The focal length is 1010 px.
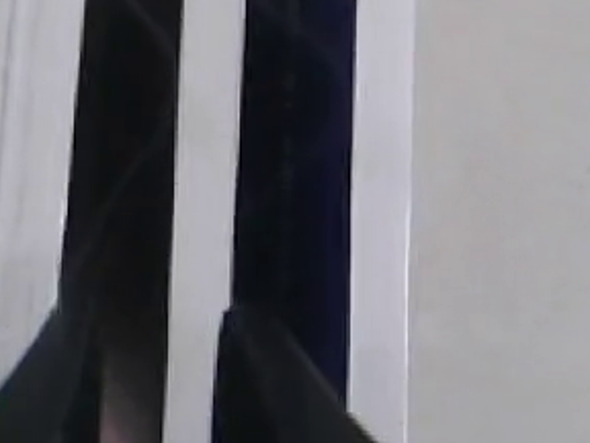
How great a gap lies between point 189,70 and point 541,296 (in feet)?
0.995

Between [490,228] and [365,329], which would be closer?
[365,329]

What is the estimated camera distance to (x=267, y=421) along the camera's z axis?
0.304 ft

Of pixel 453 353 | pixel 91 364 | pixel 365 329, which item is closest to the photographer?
pixel 91 364

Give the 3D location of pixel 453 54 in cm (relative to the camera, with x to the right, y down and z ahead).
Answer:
(6.5, -6.9, 42.2)

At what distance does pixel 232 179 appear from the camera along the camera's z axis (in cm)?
16.7

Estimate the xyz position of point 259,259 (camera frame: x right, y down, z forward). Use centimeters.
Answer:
(-0.7, 0.8, 20.9)

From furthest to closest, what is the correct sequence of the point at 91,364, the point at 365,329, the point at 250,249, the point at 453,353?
the point at 453,353
the point at 250,249
the point at 365,329
the point at 91,364

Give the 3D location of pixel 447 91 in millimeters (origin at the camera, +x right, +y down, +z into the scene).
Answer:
(62, -54, 421)

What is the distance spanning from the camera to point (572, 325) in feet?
1.456

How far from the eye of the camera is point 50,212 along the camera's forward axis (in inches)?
6.21

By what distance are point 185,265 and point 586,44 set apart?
324 millimetres

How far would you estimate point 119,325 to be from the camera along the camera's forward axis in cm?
18.8

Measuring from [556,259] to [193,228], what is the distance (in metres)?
0.302

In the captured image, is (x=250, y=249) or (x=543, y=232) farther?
(x=543, y=232)

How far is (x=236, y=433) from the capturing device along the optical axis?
105mm

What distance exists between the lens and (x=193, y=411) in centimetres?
16.6

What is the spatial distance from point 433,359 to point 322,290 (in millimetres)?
245

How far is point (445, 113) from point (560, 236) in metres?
0.071

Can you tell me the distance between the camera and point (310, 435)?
9.1cm

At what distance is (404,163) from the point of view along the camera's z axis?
7.08 inches

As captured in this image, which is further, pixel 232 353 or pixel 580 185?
pixel 580 185
